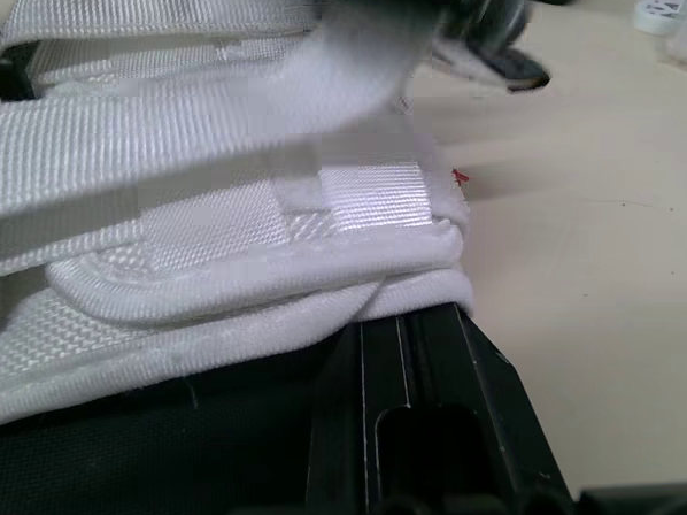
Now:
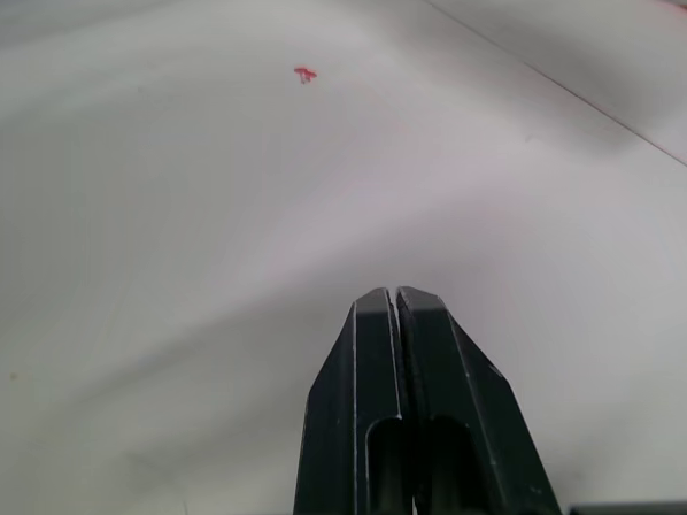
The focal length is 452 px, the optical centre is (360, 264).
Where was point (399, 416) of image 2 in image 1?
on the gripper
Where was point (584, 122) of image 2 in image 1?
out of view
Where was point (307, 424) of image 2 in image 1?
on the gripper
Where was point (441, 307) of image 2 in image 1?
on the gripper
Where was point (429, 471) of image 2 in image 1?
on the gripper
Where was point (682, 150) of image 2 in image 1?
out of view
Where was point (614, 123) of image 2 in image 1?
out of view
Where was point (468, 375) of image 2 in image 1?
on the gripper
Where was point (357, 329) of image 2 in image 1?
on the gripper
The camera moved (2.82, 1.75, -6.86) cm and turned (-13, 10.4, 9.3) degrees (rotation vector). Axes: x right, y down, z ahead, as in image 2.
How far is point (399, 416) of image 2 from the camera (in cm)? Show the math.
In image 1: it moves with the camera, so can't triangulate
Depth by eye ≈ 6.2 cm
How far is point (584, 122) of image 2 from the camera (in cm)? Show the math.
In image 1: out of view, so can't triangulate
Depth by eye ≈ 24.0 cm
